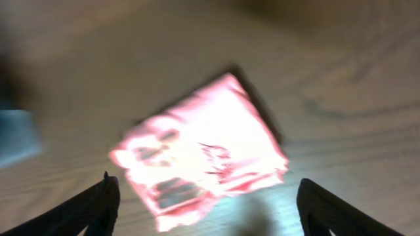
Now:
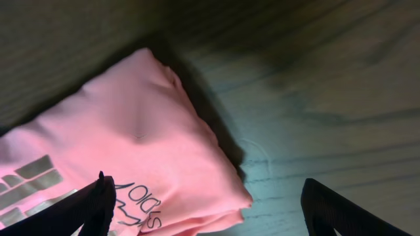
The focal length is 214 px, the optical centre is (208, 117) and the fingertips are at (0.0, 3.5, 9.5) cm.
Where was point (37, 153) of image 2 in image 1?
[169, 128]
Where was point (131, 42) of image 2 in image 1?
[218, 70]
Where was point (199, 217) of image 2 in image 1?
[255, 172]
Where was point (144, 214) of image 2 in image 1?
[223, 167]
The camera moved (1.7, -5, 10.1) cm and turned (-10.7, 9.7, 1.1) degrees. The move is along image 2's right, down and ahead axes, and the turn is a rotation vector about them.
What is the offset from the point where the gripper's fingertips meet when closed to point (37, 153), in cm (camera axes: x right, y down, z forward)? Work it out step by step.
In image 1: (169, 128)
Lens distortion: small
Without the rotation = (169, 128) rotated by (10.7, -9.7, -1.1) degrees = (129, 88)
Disparity in x = 129 - 37 = 92 px
Pixels from centre = 129 - 208 = -79 px
Depth = (focal length * move right - pixels from centre * move ahead) / disparity = (214 * 1.7 - (-79) * 10.1) / 92 = (363.8 - (-797.9)) / 92 = 1161.7 / 92 = 12.6 cm
Right of the camera ~ -10.2 cm
Down from the camera ~ 2.2 cm
Offset = (right, down, depth) - fingertips = (-10.2, 2.2, 12.6) - (0.0, 3.5, 9.5) = (-10.2, -1.3, 3.1) cm
Between the fingers? no
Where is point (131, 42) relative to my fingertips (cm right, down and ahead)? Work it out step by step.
In image 1: (218, 70)
Lens distortion: small
Without the rotation = (218, 70) rotated by (10.7, -9.7, -1.1) degrees = (180, 25)
Disparity in x = 180 - 131 = 49 px
Pixels from centre = 180 - 208 = -28 px
Depth = (focal length * move right - pixels from centre * move ahead) / disparity = (214 * 1.7 - (-28) * 10.1) / 49 = (363.8 - (-282.8)) / 49 = 646.6 / 49 = 13.2 cm
Right of the camera = (x - centre x) * depth / focal length = (131 - 208) * 13.2 / 214 = -4.7 cm
Down from the camera = (y - centre y) * depth / focal length = (42 - 117) * 13.2 / 214 = -4.6 cm
Offset = (right, down, depth) - fingertips = (-4.7, -4.6, 13.2) - (0.0, 3.5, 9.5) = (-4.7, -8.1, 3.7) cm
Between the fingers? no
